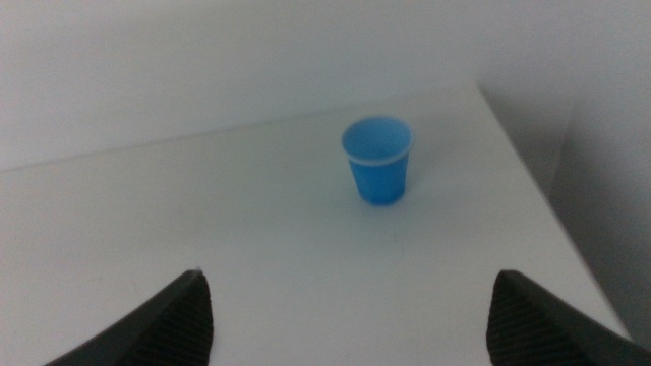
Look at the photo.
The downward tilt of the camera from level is 44 degrees.
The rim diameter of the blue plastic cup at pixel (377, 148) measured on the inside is 6.1 centimetres.
